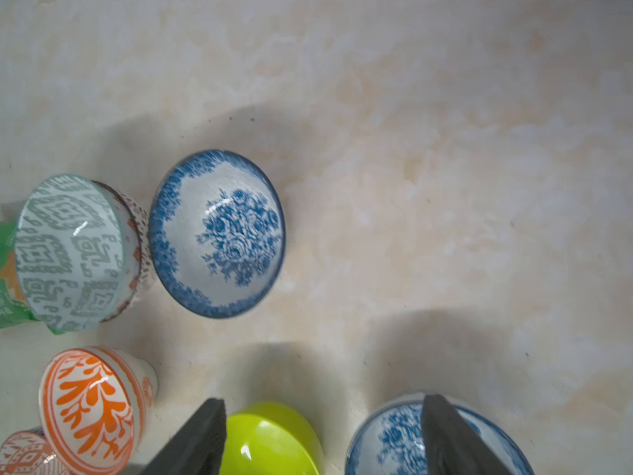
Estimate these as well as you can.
Along the viewing direction, how far away is the blue-floral bowl at pixel [217, 234] in centimetres? A rough figure will do. Spell it out. Answer: Twenty-six centimetres
Can you see if the blue-floral bowl at pixel [217, 234] is left of the fingertips? Answer: Yes
